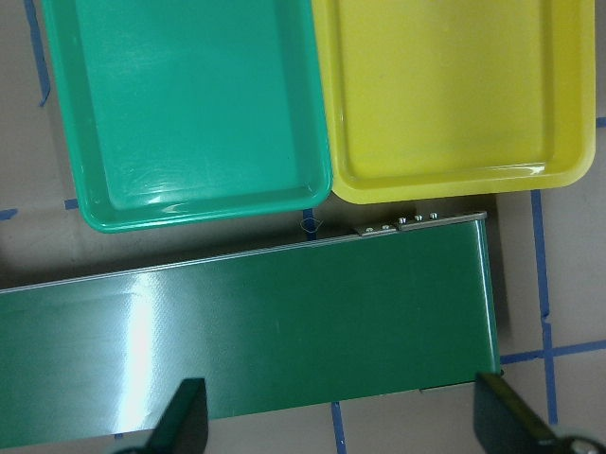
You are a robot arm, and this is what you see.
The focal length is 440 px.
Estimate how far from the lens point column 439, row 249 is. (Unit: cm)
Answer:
Close to 39.4 centimeters.
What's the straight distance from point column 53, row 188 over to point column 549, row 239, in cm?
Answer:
Looks like 51.9 centimeters.
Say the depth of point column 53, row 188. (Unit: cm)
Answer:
45.4 centimeters, roughly.
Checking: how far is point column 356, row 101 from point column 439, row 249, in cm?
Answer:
Approximately 16.9 centimeters.
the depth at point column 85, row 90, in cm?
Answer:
I'd estimate 43.5 centimeters.
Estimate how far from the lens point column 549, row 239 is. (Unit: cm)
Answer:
About 46.2 centimeters.
